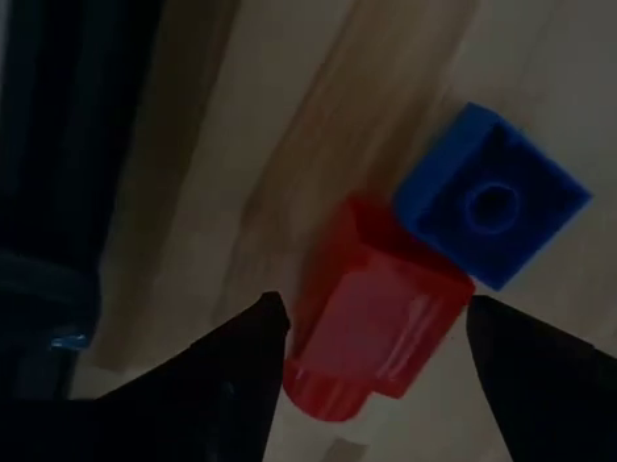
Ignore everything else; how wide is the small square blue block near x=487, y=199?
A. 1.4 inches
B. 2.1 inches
A. 1.4 inches
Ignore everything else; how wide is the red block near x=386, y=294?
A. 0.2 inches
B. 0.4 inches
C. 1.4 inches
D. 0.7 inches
C. 1.4 inches
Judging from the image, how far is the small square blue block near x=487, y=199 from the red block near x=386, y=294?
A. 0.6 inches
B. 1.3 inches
B. 1.3 inches
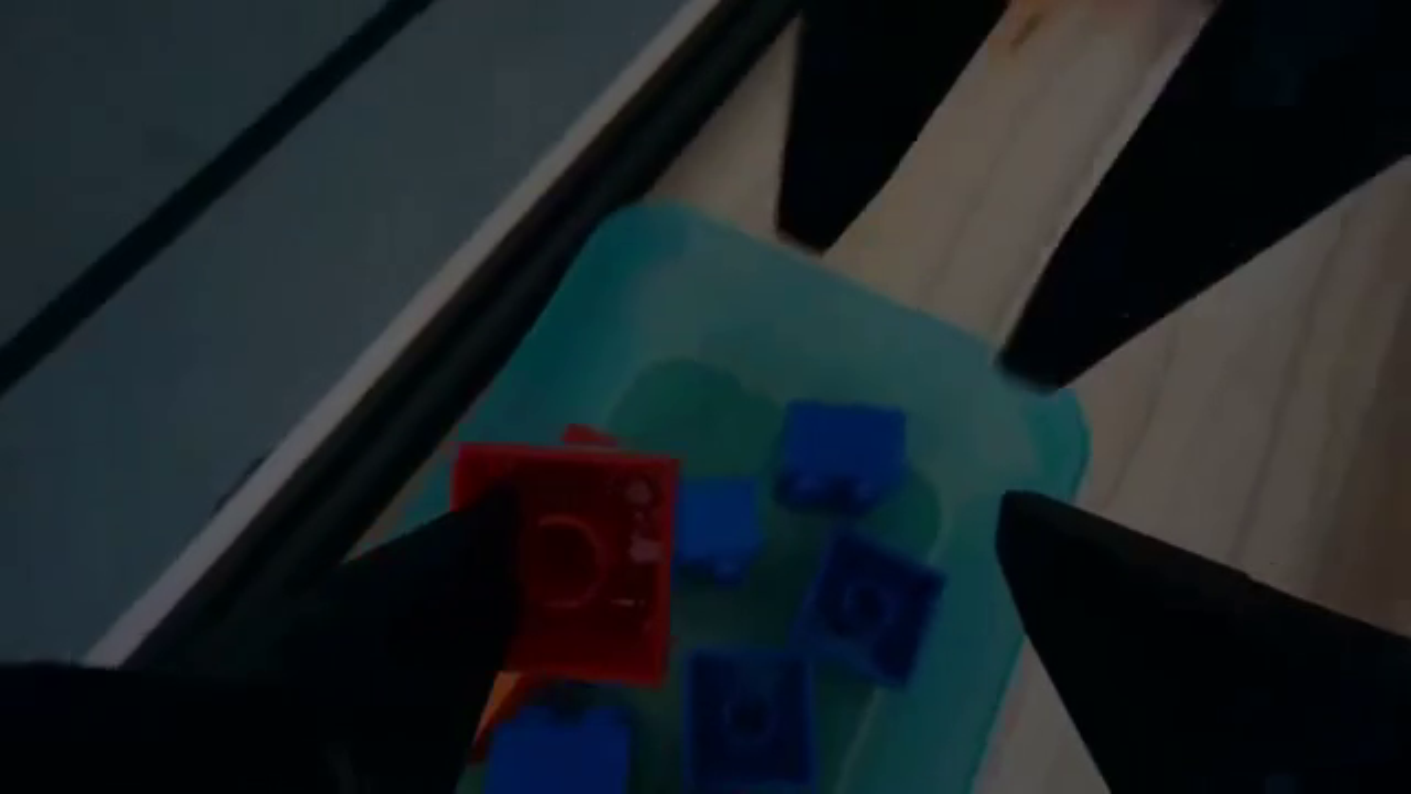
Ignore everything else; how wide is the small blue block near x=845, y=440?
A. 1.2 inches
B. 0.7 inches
A. 1.2 inches
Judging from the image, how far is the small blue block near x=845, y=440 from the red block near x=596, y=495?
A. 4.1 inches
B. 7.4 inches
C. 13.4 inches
A. 4.1 inches
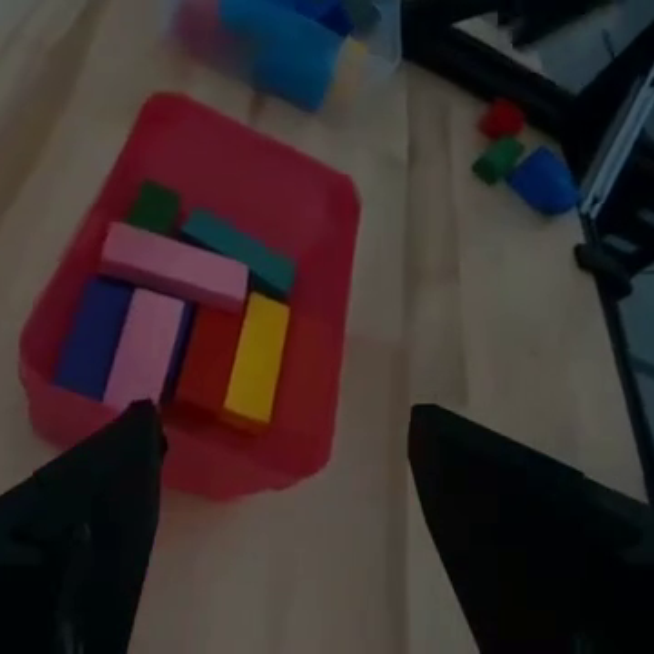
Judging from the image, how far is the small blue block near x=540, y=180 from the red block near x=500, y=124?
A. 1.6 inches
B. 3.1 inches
B. 3.1 inches
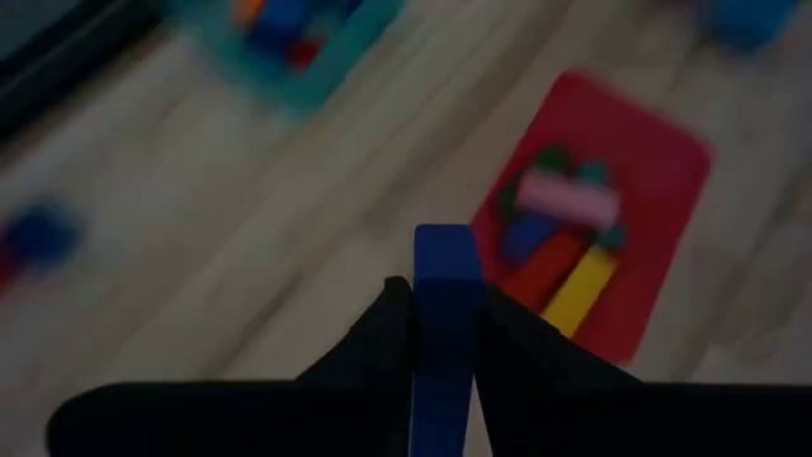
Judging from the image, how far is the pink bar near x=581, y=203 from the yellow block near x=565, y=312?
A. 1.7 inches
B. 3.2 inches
B. 3.2 inches
